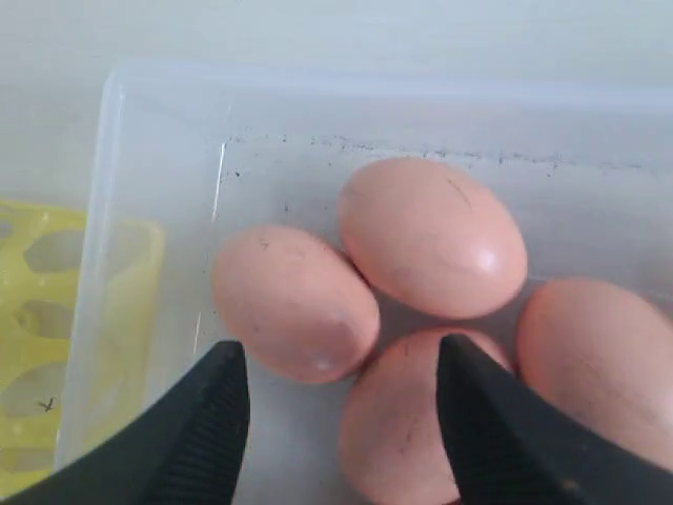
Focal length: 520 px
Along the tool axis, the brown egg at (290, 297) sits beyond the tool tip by 3 centimeters.
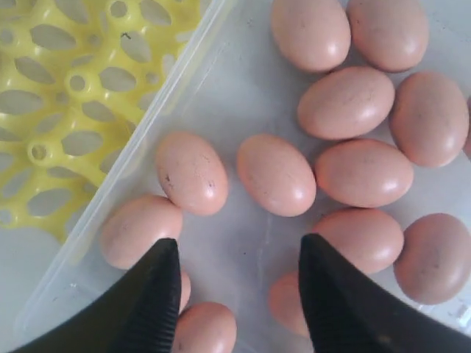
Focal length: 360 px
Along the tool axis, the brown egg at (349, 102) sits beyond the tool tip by 11 centimeters.
